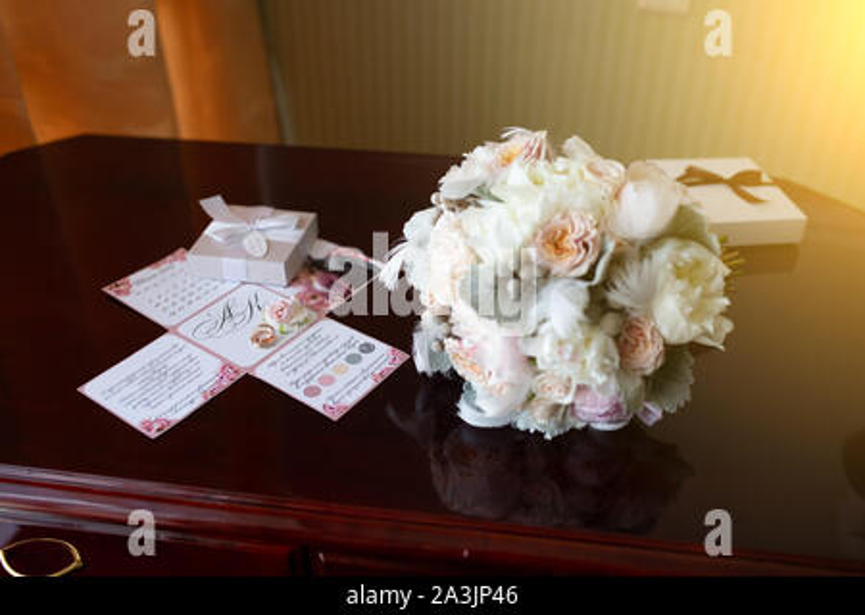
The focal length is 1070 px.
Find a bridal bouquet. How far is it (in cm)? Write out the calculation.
Pixel: (562, 287)
Edges: (404, 233), (727, 333)
Apparent span = √((727 − 404)² + (333 − 233)²) = 338 px
Physical span ≈ 24.4 cm
Distance = focal length × physical span ÷ apparent span = 1070 × 24.4 ÷ 338 = 77.2 cm
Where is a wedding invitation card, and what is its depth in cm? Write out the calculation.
Pixel: (229, 346)
Edges: (79, 389), (398, 350)
Apparent span = √((398 − 79)² + (389 − 350)²) = 321 px
Physical span ≈ 27.4 cm
Distance = focal length × physical span ÷ apparent span = 1070 × 27.4 ÷ 321 = 91.3 cm
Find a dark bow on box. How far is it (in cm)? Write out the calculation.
Pixel: (729, 181)
Edges: (679, 175), (771, 185)
Apparent span = √((771 − 679)² + (185 − 175)²) = 93 px
Physical span ≈ 9.5 cm
Distance = focal length × physical span ÷ apparent span = 1070 × 9.5 ÷ 93 = 109.3 cm
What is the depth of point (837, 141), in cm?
145.7
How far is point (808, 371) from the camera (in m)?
0.896
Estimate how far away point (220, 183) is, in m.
1.154
